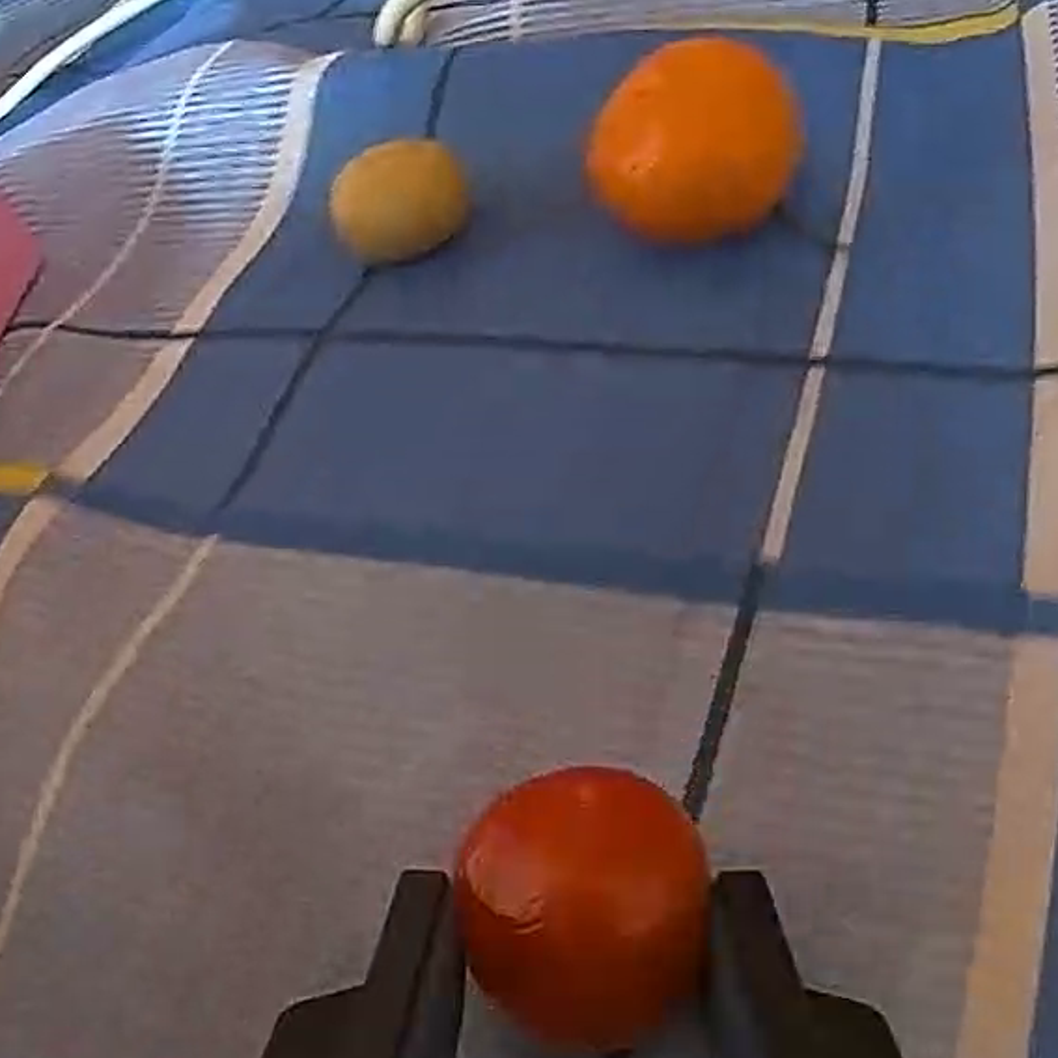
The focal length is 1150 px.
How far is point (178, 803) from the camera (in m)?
0.158
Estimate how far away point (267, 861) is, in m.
0.149
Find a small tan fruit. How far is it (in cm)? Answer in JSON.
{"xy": [400, 196], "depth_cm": 21.6}
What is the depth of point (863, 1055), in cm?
8.9
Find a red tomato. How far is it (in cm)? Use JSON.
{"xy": [581, 892], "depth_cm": 11.2}
